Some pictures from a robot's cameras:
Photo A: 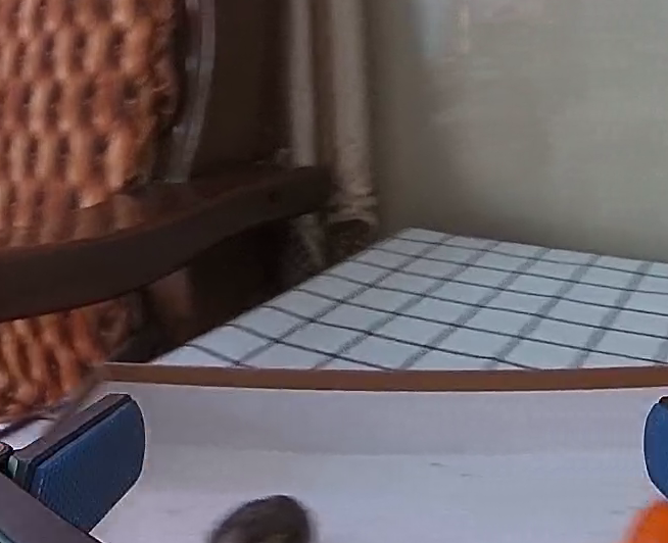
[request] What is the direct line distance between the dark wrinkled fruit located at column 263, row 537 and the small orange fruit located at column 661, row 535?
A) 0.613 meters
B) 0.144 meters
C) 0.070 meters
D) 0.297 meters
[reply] B)
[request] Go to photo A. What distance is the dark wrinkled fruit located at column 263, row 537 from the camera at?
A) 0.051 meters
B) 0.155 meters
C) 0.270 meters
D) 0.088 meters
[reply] C)
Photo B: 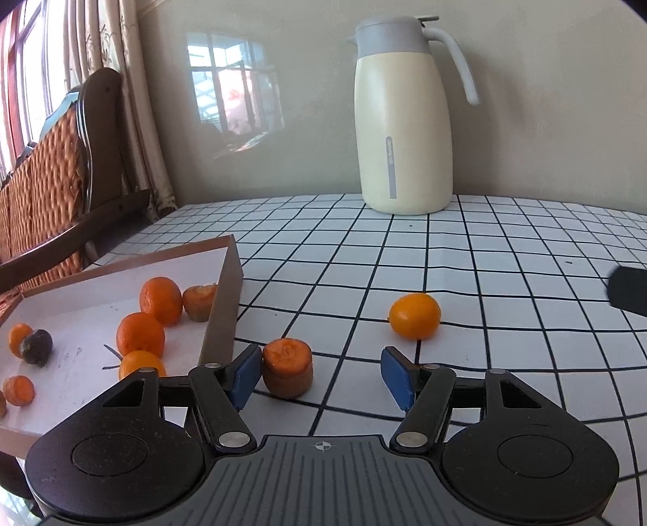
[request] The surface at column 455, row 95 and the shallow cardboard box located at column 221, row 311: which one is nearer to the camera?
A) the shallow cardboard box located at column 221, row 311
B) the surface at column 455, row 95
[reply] A)
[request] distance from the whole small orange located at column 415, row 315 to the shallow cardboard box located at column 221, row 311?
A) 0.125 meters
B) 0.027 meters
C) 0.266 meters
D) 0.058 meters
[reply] A)
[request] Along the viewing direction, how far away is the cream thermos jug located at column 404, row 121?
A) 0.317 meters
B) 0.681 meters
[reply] A)
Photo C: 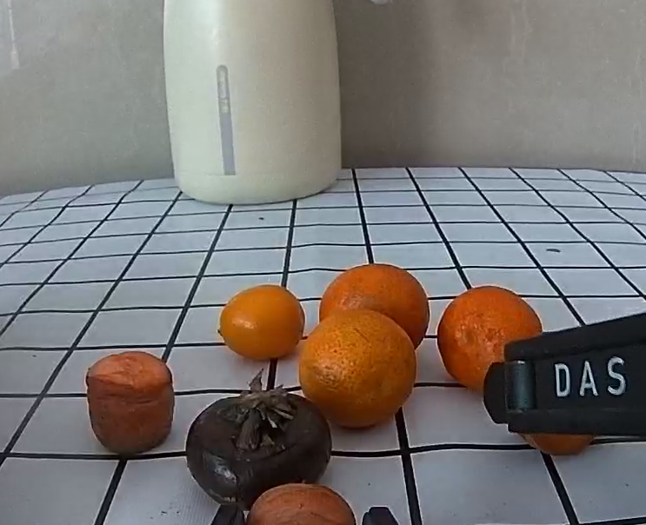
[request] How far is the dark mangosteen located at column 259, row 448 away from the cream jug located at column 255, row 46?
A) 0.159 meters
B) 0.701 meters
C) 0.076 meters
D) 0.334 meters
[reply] D)
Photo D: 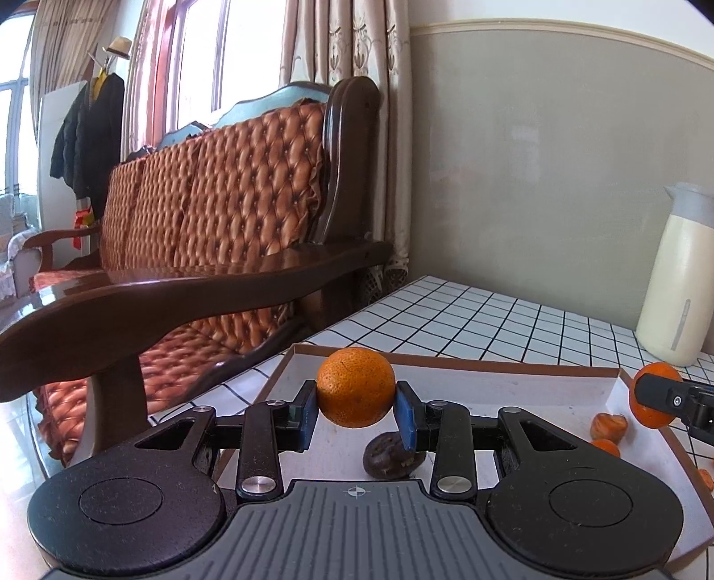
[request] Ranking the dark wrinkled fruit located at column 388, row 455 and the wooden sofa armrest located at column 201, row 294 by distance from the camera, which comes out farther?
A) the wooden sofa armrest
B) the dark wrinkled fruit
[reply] A)
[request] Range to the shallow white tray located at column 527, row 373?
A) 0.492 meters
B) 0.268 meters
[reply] B)
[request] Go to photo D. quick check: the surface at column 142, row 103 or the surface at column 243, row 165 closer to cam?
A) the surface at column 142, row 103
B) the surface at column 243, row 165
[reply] B)
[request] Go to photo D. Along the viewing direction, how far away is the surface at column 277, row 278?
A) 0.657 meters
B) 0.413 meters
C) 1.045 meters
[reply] B)
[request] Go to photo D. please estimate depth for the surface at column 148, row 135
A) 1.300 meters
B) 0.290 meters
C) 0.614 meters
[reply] A)
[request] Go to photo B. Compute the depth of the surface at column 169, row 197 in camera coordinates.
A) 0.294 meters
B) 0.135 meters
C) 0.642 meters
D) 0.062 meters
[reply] C)
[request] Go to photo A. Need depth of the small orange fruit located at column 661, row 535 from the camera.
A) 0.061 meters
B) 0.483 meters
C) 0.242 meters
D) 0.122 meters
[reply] C)
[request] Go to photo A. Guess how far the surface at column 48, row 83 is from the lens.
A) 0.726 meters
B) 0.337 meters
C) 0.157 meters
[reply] A)
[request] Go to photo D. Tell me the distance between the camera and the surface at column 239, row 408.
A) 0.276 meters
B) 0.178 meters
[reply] A)
